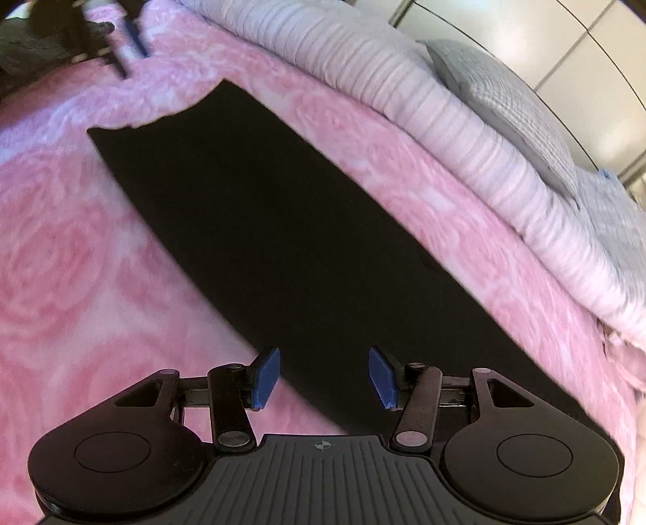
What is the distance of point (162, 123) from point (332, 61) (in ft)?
0.957

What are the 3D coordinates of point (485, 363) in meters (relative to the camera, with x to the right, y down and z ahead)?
(0.182, 0.081, 0.272)

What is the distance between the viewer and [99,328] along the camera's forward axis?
16.6cm

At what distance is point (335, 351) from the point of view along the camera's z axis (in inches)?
8.85

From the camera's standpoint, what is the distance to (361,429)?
206mm

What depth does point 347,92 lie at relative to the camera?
0.404 m

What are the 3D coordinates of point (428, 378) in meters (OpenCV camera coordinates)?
(0.036, 0.029, 0.088)

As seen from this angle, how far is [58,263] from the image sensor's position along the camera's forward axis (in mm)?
169

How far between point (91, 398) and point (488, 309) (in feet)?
1.276

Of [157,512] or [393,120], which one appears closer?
[157,512]

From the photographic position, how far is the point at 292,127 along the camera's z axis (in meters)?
0.318

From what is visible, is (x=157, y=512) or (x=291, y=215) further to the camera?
(x=291, y=215)

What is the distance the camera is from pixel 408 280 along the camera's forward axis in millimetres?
281

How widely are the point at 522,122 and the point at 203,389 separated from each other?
1.975 feet

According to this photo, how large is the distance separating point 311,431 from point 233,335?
0.288 feet

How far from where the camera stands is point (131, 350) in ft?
0.554

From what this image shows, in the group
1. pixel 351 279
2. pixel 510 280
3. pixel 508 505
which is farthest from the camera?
pixel 510 280

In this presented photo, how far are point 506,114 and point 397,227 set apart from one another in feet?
1.127

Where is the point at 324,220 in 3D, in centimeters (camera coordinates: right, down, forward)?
(1.0, -6.1, 27.3)

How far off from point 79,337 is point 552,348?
55.6 cm

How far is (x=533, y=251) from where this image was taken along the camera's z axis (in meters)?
0.425

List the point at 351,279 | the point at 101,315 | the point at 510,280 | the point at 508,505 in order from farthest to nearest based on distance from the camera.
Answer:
1. the point at 510,280
2. the point at 351,279
3. the point at 101,315
4. the point at 508,505

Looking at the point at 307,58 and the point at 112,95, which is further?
the point at 307,58
